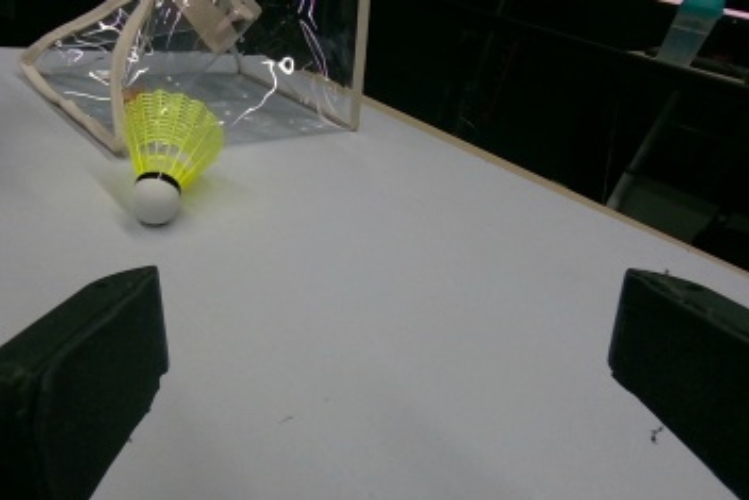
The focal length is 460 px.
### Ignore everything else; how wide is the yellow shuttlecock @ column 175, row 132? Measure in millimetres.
About 51 mm.

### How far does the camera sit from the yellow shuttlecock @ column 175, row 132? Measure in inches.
About 11.3 in.

